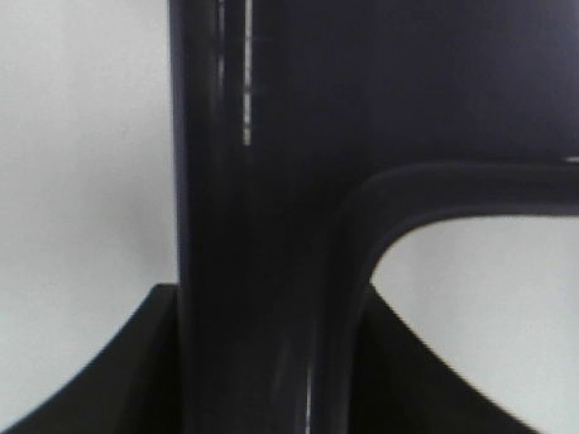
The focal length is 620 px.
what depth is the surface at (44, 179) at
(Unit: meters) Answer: 0.165 m
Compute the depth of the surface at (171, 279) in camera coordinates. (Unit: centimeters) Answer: 17.7 cm
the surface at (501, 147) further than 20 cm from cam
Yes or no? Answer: no
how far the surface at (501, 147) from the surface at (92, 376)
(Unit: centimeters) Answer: 10.2 cm
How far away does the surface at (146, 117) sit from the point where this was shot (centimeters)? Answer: 16.1 cm
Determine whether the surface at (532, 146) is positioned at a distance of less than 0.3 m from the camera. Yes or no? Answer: yes
